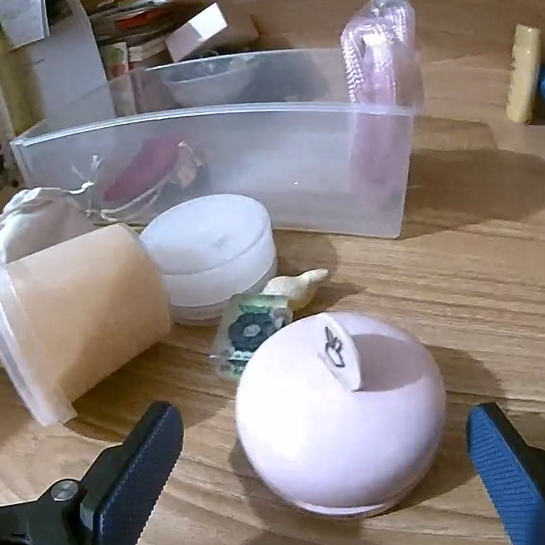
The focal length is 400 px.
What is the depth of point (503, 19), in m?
0.296
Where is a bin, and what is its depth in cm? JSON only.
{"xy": [232, 159], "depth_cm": 18.6}
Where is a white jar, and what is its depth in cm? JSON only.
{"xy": [213, 249], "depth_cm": 16.2}
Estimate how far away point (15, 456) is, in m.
0.123
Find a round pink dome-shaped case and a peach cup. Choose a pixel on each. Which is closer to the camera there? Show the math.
Round pink dome-shaped case: pixel (339, 423), depth ~ 9.3 cm
Peach cup: pixel (84, 307), depth ~ 11.7 cm
Compare the depths: 9.3 < 11.7
Closer: round pink dome-shaped case
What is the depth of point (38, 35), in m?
0.231
